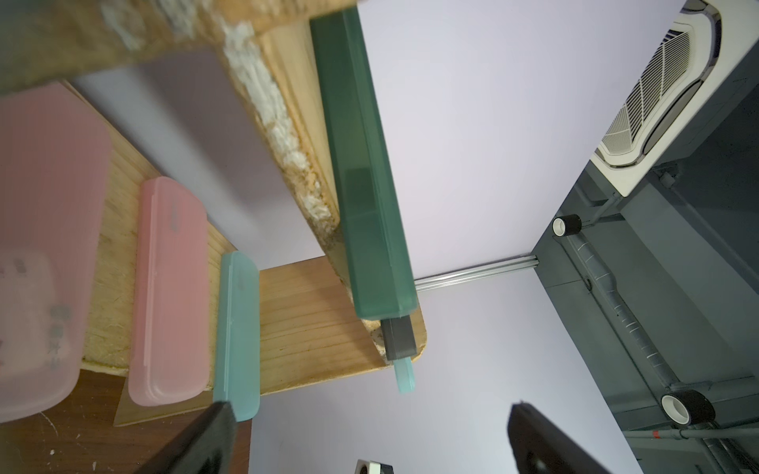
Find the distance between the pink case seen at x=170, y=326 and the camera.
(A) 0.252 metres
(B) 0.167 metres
(A) 0.252 metres
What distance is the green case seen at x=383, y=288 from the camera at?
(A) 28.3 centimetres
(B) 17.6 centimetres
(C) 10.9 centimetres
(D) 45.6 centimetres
(C) 10.9 centimetres
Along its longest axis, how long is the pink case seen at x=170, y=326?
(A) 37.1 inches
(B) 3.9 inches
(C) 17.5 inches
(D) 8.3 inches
(D) 8.3 inches
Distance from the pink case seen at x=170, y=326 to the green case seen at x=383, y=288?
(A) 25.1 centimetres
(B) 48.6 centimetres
(A) 25.1 centimetres
